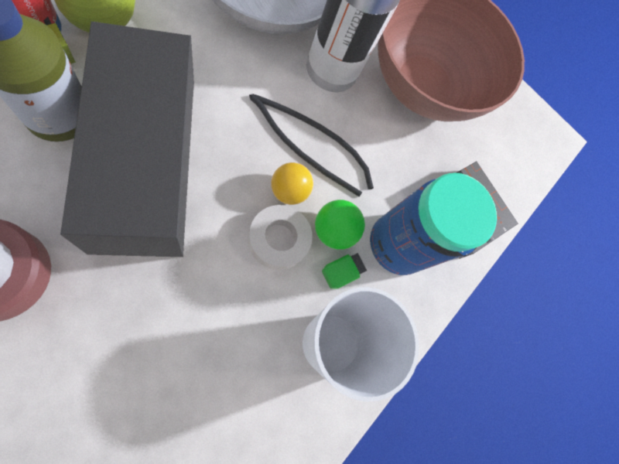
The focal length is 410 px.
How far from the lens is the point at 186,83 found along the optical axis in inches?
14.31

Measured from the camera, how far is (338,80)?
18.22 inches

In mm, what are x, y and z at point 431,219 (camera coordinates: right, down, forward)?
(96, -10, 327)

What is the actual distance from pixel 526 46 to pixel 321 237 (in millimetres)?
1752

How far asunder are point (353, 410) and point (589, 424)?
4.376ft

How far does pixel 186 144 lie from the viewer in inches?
14.67

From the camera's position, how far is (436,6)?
497 millimetres

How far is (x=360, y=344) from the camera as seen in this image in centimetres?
40.3

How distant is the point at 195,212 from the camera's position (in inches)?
16.13

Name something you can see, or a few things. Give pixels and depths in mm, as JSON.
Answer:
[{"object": "cup", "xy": [363, 344], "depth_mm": 398}, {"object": "bowl", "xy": [451, 58], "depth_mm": 525}, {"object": "jar", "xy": [434, 225], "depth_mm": 326}, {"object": "ball", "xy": [292, 183], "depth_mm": 397}]

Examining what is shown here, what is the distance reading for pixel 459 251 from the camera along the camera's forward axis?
1.126 ft

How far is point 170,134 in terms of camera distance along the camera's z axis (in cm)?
34.8

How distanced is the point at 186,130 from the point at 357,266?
0.210 m

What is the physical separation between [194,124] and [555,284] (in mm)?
1421

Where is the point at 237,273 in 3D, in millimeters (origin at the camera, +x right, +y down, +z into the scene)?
(-71, 40, 403)

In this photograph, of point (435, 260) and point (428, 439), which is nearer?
point (435, 260)

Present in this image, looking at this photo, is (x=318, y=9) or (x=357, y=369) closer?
(x=357, y=369)
